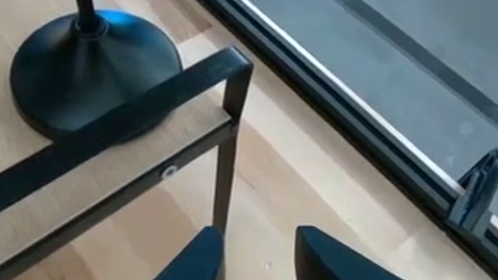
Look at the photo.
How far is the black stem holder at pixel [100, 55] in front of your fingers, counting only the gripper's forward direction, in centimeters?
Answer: 8.5 cm
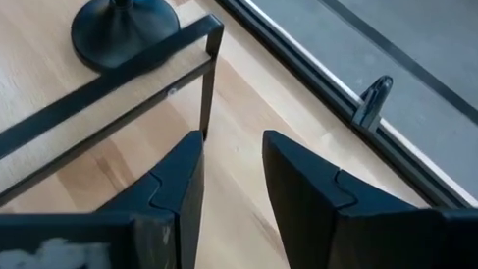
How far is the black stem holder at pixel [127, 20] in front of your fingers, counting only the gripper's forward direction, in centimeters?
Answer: 9.8 cm
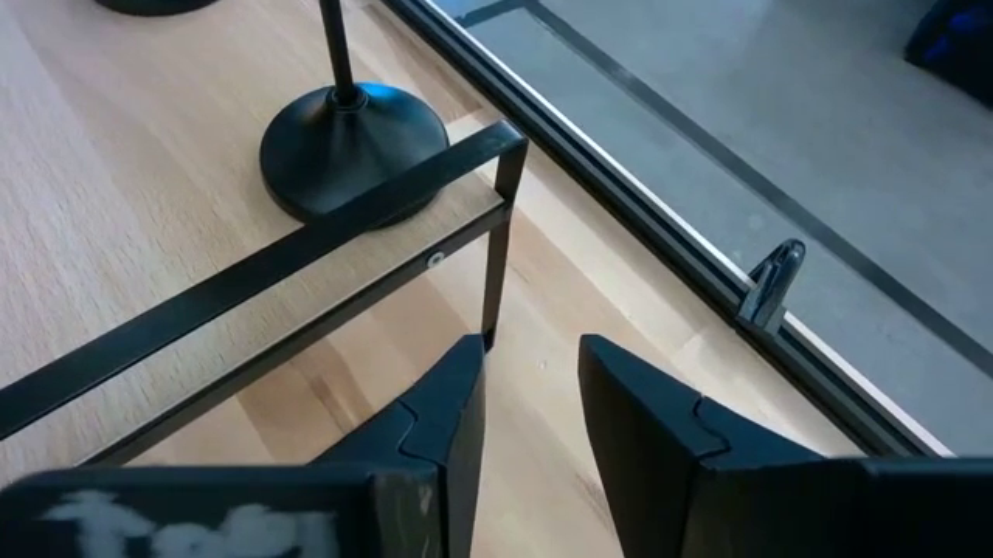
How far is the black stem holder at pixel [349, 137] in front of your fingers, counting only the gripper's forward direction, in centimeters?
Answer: 8.1 cm
